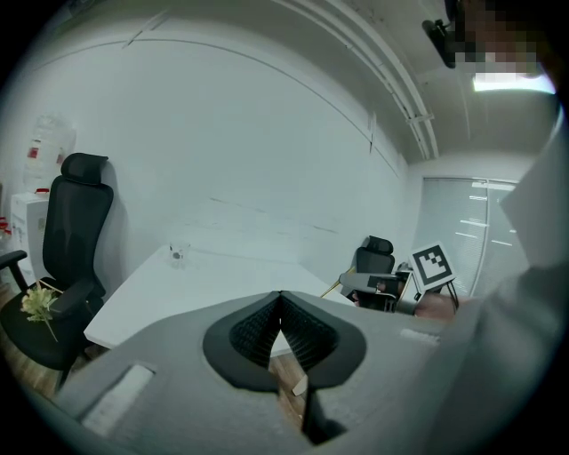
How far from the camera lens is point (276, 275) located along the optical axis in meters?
0.711

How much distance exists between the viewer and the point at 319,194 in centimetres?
99.4

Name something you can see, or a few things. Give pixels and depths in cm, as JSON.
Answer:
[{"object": "cup", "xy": [179, 253], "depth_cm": 47.5}]

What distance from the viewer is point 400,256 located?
1.771 meters

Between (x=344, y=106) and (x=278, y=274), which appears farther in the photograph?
(x=344, y=106)

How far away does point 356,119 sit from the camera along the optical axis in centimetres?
108.8

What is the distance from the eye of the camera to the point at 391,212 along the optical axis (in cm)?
162.0

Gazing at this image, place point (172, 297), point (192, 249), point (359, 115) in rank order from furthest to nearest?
point (359, 115) → point (192, 249) → point (172, 297)

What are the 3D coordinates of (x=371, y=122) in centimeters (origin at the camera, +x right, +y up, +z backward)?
(107.2, 127.4, -122.5)

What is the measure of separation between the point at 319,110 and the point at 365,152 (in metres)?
0.680

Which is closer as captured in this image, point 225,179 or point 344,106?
point 225,179

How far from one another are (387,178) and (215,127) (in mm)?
1945

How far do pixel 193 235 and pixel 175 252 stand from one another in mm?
216

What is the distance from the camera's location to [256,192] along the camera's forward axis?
2.584 feet

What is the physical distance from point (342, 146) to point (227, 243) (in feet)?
4.005

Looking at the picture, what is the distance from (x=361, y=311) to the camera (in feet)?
0.223

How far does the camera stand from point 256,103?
0.680 m

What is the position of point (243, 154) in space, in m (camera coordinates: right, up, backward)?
(-0.237, 0.421, -0.715)
